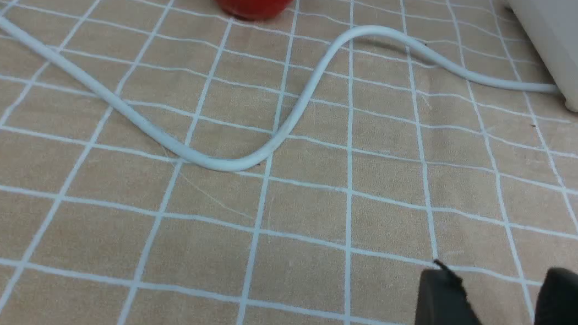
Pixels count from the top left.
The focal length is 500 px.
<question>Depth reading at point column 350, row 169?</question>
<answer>Approx. 0.30 m</answer>
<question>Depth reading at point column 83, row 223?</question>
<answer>Approx. 0.23 m</answer>
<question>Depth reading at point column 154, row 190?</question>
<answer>Approx. 0.25 m</answer>
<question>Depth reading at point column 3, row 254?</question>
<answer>Approx. 0.21 m</answer>
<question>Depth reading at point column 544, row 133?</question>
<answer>Approx. 0.38 m</answer>
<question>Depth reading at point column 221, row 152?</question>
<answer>Approx. 0.28 m</answer>
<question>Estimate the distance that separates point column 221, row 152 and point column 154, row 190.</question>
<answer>Approx. 0.05 m</answer>
